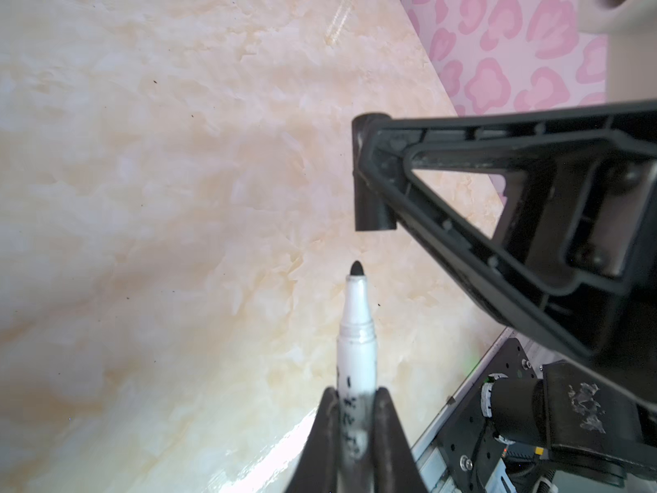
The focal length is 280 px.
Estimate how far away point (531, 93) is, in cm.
48.5
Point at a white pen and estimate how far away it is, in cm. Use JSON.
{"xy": [357, 348], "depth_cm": 8.3}
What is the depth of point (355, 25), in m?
0.439
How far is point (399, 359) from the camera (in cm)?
29.7
